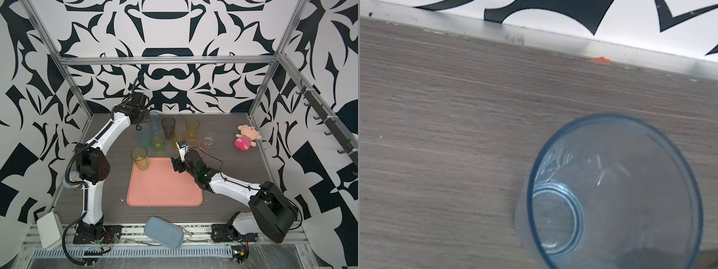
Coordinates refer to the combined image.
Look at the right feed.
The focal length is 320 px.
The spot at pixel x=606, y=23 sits 35.3 cm from the camera.
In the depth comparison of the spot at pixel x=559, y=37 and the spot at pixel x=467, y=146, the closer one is the spot at pixel x=467, y=146.
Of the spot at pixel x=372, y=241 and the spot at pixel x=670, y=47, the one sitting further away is the spot at pixel x=670, y=47.
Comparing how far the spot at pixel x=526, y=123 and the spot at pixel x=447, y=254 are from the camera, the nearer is the spot at pixel x=447, y=254.
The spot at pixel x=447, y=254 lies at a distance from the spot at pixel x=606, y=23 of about 26.4 cm.
